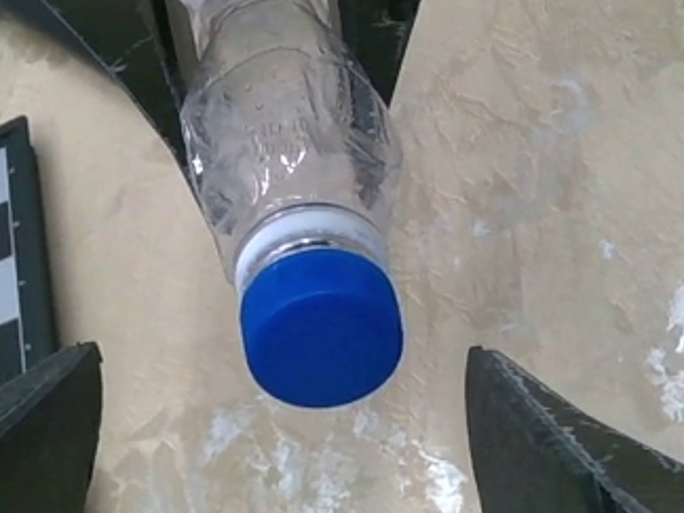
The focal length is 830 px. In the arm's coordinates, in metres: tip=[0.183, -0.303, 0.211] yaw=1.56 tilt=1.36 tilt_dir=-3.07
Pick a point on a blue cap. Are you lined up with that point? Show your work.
Blue cap: at (319, 315)
Going straight down, the gripper lands at: (280, 372)
Offset right in the picture ≈ 0.010 m
Offset up in the picture ≈ 0.007 m
Picture right, in the arm's axes = (cos(yaw), sin(yaw)) = (cos(1.56), sin(1.56)) = (0.011, 1.000)
Picture up, in the arm's axes = (-sin(yaw), cos(yaw)) = (-1.000, 0.011)
Move = offset right · picture right + offset up · picture up = 0.010 · (0.011, 1.000) + 0.007 · (-1.000, 0.011) = (-0.007, 0.010) m
Target = tip + move = (0.183, -0.303) + (-0.007, 0.010) = (0.176, -0.293) m
Length of the move = √((-0.007)² + 0.010²) = 0.012 m
Lined up (within 0.02 m)? 0.012 < 0.02, so yes
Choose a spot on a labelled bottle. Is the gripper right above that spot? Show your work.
Labelled bottle: at (292, 144)
Going straight down, the gripper lands at: (280, 372)
Offset right in the picture ≈ 0.000 m
Offset up in the picture ≈ 0.050 m
Picture right, in the arm's axes = (cos(yaw), sin(yaw)) = (cos(1.56), sin(1.56)) = (0.011, 1.000)
Picture up, in the arm's axes = (-sin(yaw), cos(yaw)) = (-1.000, 0.011)
Move = offset right · picture right + offset up · picture up = 0.000 · (0.011, 1.000) + 0.050 · (-1.000, 0.011) = (-0.050, 0.001) m
Target = tip + move = (0.183, -0.303) + (-0.050, 0.001) = (0.133, -0.302) m
Length of the move = √((-0.050)² + 0.001²) = 0.050 m
Lined up (within 0.02 m)? 0.050 ≥ 0.02, so no
